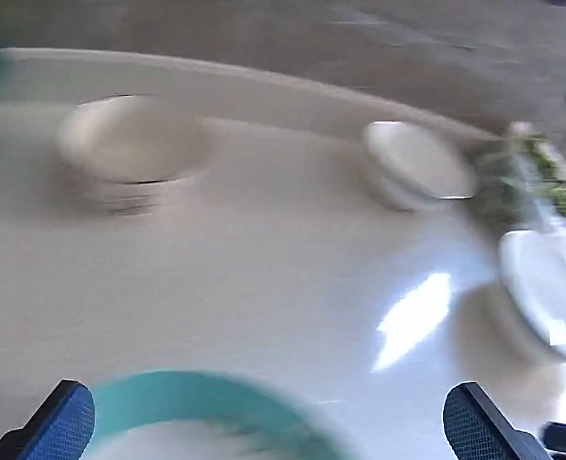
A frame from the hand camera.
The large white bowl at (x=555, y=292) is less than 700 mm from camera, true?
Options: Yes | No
Yes

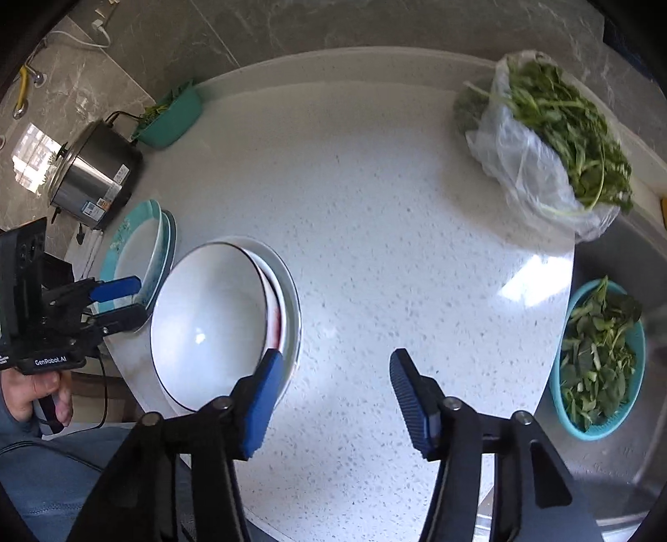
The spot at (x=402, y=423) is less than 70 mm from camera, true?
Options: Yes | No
No

